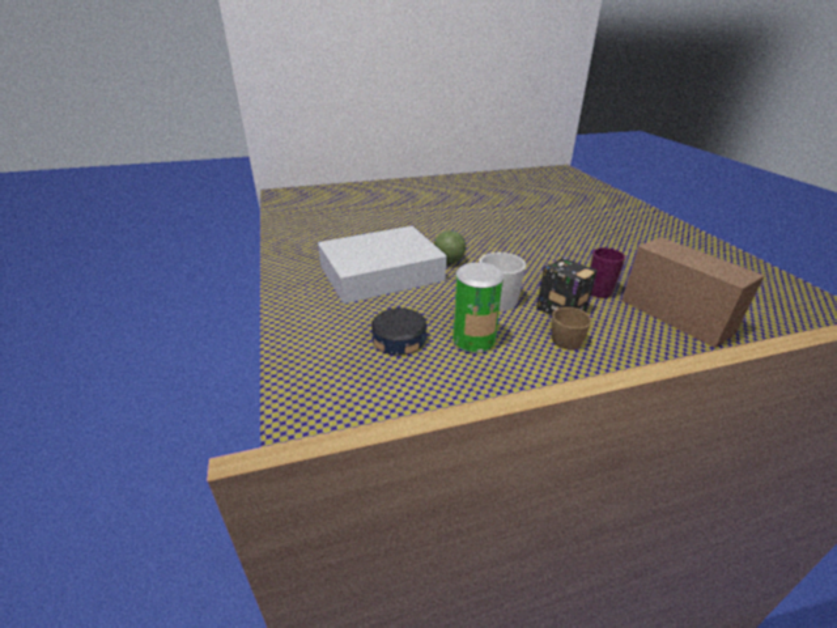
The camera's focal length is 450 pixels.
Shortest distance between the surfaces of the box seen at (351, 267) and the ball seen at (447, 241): 1.1 centimetres
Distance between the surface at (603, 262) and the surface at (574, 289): 10.7 centimetres
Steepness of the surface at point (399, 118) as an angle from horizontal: 90 degrees
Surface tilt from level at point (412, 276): 90 degrees
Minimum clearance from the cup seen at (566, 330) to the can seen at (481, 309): 8.4 centimetres
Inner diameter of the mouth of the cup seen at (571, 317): 5.3 centimetres
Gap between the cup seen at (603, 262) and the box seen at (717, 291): 1.6 centimetres
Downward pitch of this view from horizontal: 34 degrees
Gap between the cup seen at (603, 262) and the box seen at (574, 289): 5.2 centimetres
